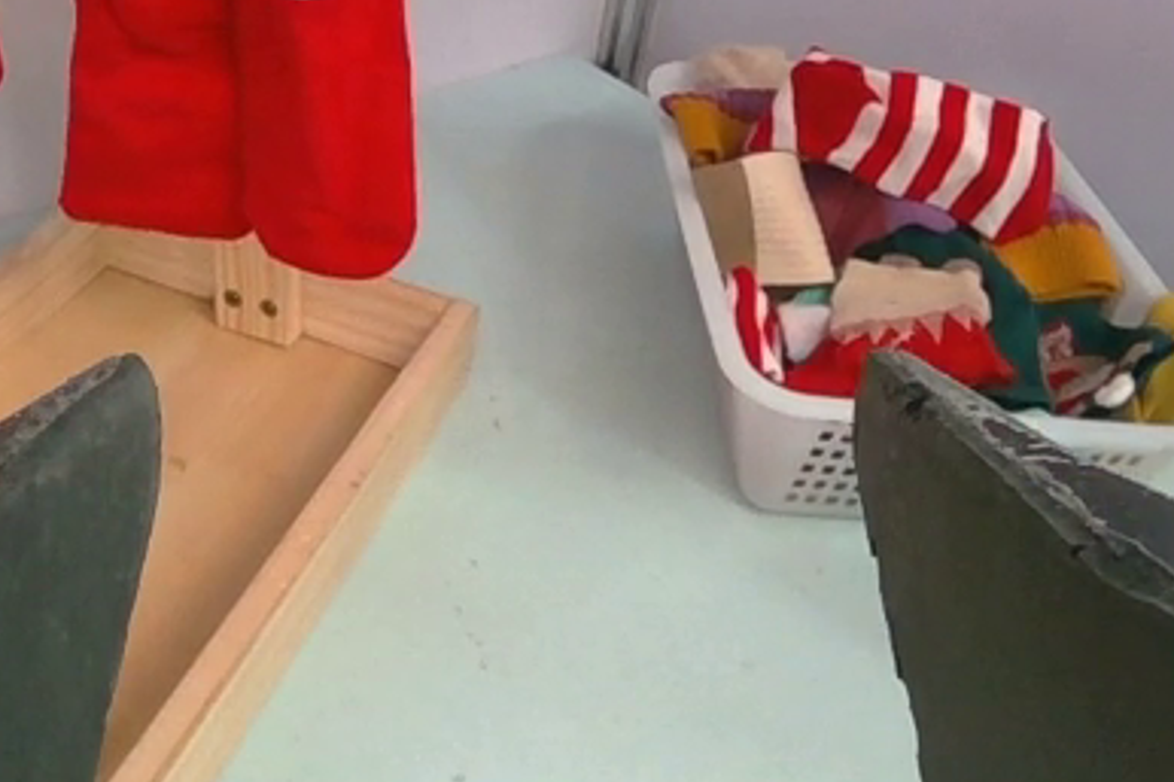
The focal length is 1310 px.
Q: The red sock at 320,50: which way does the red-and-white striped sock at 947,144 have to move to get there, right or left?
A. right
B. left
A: B. left
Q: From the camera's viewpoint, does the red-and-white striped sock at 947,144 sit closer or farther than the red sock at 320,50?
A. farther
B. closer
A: A. farther
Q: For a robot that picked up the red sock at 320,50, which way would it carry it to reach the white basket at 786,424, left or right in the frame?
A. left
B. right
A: B. right
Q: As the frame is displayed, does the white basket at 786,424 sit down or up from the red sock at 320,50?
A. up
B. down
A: B. down
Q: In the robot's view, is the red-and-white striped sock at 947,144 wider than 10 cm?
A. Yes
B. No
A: B. No
